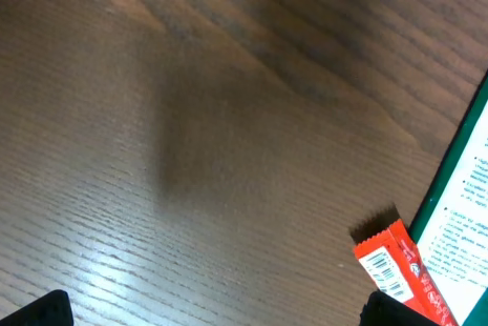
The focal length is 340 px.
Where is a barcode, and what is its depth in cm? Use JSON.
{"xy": [378, 263], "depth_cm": 19.1}
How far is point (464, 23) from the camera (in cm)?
19.5
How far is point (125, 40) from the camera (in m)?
0.185
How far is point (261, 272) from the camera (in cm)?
20.3
